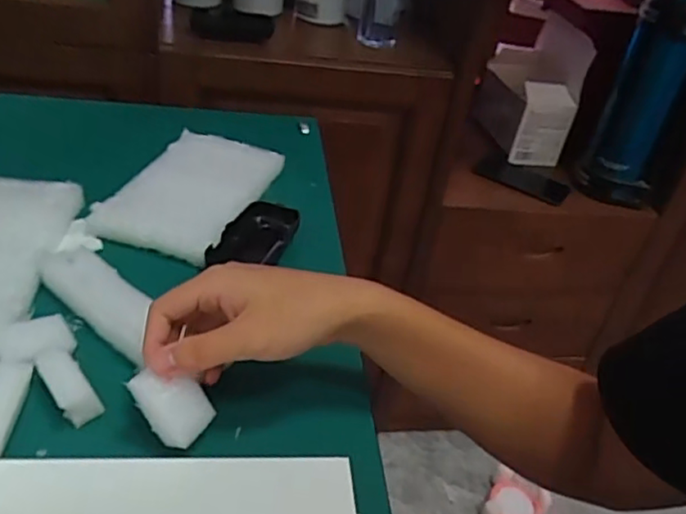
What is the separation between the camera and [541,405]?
0.43 metres

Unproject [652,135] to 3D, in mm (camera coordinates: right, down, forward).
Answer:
(501, -196, 1031)

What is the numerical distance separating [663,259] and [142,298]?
1.01 meters

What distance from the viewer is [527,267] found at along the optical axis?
116.8 centimetres

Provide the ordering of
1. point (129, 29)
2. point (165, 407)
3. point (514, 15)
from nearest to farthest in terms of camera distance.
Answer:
point (165, 407) < point (129, 29) < point (514, 15)

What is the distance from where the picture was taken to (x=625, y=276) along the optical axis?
1196 millimetres

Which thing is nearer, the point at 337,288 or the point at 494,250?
the point at 337,288

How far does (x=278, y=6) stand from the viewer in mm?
1257

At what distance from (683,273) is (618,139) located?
32.3 cm

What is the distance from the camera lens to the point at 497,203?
109.6 cm

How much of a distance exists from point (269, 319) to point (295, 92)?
0.58m

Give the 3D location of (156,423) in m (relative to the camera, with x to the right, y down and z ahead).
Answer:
(-0.113, 0.101, 0.386)

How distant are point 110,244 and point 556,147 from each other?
891mm

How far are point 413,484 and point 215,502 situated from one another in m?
1.02

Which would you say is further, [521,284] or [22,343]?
[521,284]

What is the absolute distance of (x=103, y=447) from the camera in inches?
15.69

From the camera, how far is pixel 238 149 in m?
0.69

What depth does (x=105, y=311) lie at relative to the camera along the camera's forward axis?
477 mm

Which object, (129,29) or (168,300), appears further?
(129,29)

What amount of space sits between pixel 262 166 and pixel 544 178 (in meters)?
0.67

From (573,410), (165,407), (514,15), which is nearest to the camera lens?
(165,407)

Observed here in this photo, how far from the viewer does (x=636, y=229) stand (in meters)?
1.14

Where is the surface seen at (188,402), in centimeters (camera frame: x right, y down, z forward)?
(-9.5, 8.9, 39.2)
